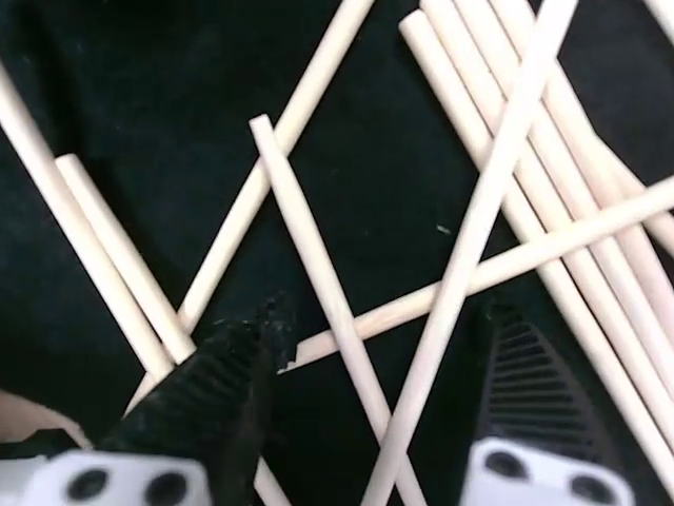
If I'm looking through this camera, how far away is the spot at pixel <447, 290>? Measure in inches.
Relative to the camera, the spot at pixel <447, 290> sits at a depth of 4.4 in.
How far is the spot at pixel <453, 171> from where the picture was taken? Measure in inches.
The spot at pixel <453, 171> appears at a camera distance of 4.3 in.
Camera distance of the spot at pixel <481, 41>? Measure in inches.
The spot at pixel <481, 41> appears at a camera distance of 4.0 in.
How far away from the viewer does the spot at pixel <284, 188> sit? Measure in inches.
The camera is separated from the spot at pixel <284, 188> by 4.4 in.
Distance between the spot at pixel <453, 171> and the spot at pixel <492, 264> please
Measure in inches.
distance from the spot at pixel <453, 171> to the spot at pixel <492, 264> is roughly 0.9 in
How much distance separates the camera from the spot at pixel <492, 264>? Measure in inches.
The distance from the camera to the spot at pixel <492, 264> comes out to 4.4 in.
Say the depth of the spot at pixel <170, 325>. Measure in inches.
The z-distance from the camera to the spot at pixel <170, 325> is 4.8 in.
From where this photo was taken, how far away is the spot at pixel <554, 172>? Measure in inches.
Seen from the camera, the spot at pixel <554, 172> lies at a depth of 4.2 in.
